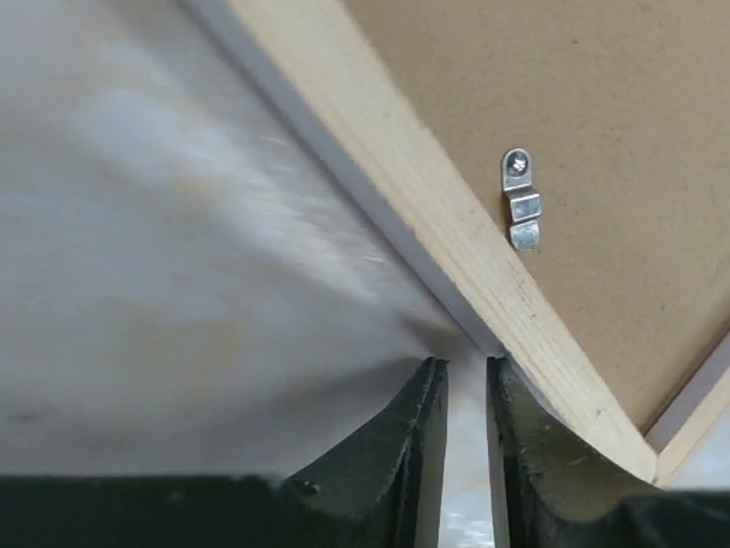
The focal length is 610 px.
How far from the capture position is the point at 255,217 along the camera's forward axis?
0.126 m

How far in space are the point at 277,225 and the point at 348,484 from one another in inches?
2.55

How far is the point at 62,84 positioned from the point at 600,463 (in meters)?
0.103

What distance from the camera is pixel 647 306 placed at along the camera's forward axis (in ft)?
0.562

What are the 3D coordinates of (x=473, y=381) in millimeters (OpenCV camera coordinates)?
(28, 28, 157)

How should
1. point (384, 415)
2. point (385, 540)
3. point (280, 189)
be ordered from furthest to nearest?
1. point (280, 189)
2. point (384, 415)
3. point (385, 540)

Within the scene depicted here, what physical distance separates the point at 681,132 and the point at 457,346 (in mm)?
87

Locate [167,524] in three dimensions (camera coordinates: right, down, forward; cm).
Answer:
(-1.0, 1.3, 3.3)

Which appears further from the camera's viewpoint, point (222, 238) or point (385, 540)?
point (222, 238)

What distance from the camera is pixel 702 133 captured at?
0.164 metres

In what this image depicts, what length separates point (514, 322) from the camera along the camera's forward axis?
149 millimetres

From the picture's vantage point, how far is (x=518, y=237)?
0.486 ft

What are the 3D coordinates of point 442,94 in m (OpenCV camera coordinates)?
(0.017, -0.039, 0.133)

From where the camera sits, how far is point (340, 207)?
13.2 centimetres

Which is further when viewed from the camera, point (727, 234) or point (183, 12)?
point (727, 234)

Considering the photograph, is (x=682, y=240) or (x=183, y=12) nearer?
(x=183, y=12)

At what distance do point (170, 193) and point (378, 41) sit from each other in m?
0.049

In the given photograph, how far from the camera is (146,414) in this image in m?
0.126

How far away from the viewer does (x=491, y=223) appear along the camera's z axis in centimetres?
14.2

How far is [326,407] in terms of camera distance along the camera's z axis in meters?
0.141

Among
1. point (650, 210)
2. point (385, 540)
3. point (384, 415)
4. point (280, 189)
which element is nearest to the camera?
point (385, 540)

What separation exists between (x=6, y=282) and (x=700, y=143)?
169 millimetres

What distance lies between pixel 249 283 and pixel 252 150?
2.6cm
